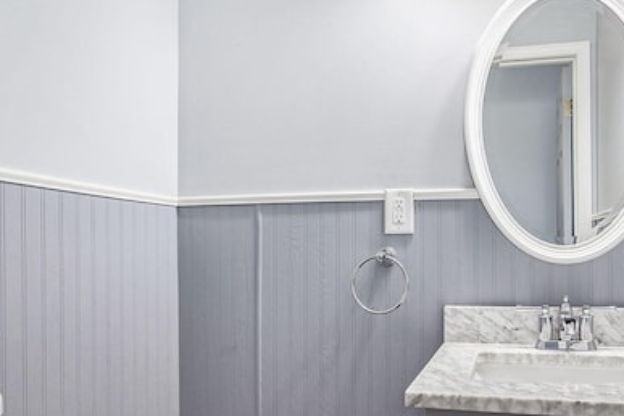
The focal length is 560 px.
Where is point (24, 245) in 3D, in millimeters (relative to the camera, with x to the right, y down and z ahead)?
(-641, 92, 1362)

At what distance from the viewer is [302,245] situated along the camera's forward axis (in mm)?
1725

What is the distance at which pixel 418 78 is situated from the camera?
1.64 meters

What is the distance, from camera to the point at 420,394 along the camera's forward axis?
3.12ft

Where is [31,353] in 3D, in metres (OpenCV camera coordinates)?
(-0.64, 0.34, 1.35)

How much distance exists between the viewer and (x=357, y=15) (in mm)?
1726

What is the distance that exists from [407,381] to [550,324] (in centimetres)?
45

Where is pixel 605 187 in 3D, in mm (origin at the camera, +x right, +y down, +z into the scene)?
(789, -57, 1426)

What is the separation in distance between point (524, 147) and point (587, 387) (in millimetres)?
734

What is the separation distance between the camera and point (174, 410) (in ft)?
5.94

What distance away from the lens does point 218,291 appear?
1816mm

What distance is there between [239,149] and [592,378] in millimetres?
1227

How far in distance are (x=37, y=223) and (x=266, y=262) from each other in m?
0.63

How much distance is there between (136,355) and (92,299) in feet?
0.78

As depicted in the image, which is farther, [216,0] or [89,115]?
[216,0]

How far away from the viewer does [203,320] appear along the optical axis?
1825 millimetres

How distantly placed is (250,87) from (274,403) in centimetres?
99

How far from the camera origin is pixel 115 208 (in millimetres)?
1627

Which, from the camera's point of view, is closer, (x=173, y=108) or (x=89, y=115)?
(x=89, y=115)

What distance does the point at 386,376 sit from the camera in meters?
1.59

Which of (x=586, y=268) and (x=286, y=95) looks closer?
(x=586, y=268)
